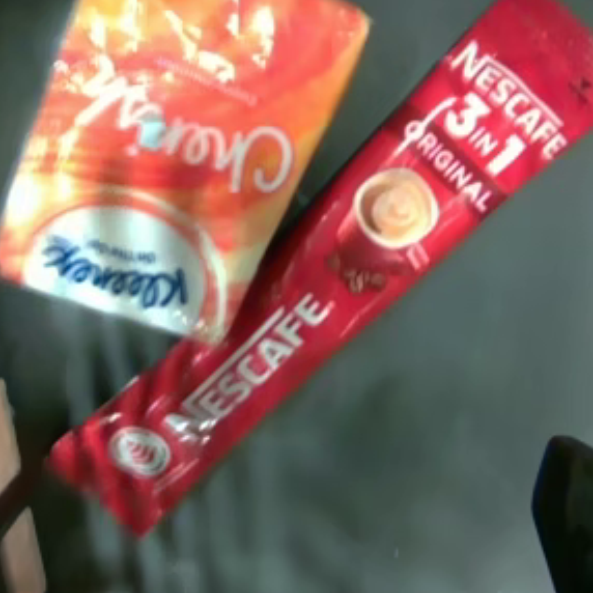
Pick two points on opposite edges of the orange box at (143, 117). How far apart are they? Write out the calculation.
Physical span ~ 5.0 cm
Edge pixels: (51, 85), (302, 172)
Span in pixels = sqrt((302 - 51)**2 + (172 - 85)**2) = 266 px
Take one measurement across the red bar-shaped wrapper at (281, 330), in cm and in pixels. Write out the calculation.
Physical span ~ 15.5 cm
Edge pixels: (107, 504), (584, 28)
Span in pixels = sqrt((584 - 107)**2 + (504 - 28)**2) = 674 px
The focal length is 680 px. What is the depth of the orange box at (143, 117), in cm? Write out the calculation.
Distance from the camera = focal length * physical span / span in pixels = 680 * 5.0 / 266 = 12.8 cm
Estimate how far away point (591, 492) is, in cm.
8.2
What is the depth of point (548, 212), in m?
0.149
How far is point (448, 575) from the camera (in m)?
0.176
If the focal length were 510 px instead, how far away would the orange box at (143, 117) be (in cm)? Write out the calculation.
Distance from the camera = focal length * physical span / span in pixels = 510 * 5.0 / 266 = 9.6 cm
